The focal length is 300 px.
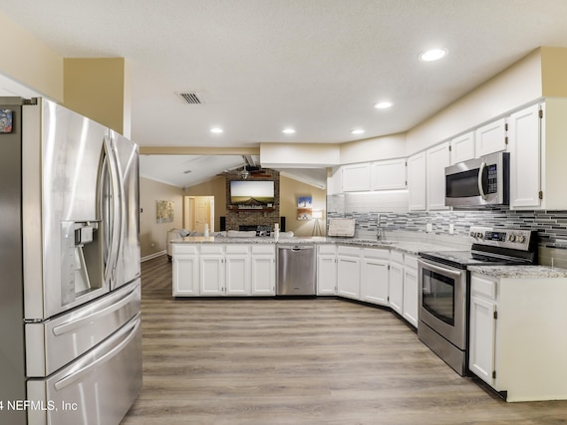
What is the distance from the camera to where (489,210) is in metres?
2.92

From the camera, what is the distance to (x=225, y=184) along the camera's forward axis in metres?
12.3

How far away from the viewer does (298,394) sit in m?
2.13

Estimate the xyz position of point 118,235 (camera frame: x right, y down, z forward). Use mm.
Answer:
(-915, 127, 1680)

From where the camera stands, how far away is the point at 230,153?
5.24 meters

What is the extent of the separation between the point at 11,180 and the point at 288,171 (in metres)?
9.66

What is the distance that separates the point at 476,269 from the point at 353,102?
192 centimetres

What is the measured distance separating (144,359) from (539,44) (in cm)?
385

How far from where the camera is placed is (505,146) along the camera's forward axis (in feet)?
7.75

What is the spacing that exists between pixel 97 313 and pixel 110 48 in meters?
1.76

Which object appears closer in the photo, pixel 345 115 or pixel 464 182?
pixel 464 182

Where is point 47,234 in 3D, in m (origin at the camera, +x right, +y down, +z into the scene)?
(-0.99, 0.09, 1.27)

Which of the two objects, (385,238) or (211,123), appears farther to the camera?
(385,238)

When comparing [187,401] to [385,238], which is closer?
[187,401]

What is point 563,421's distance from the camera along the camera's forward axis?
1.86 metres

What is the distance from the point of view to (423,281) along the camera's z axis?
299cm

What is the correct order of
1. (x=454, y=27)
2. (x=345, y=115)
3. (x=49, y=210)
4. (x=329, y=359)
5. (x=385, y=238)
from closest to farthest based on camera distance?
(x=49, y=210) < (x=454, y=27) < (x=329, y=359) < (x=345, y=115) < (x=385, y=238)

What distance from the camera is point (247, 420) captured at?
1872 mm

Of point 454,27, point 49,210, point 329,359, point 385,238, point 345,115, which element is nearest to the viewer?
point 49,210

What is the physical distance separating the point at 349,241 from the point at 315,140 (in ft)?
5.42

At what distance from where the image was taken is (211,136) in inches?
178

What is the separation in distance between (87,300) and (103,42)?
1.68 meters

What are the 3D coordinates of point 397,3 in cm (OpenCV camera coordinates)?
(61, -113, 162)
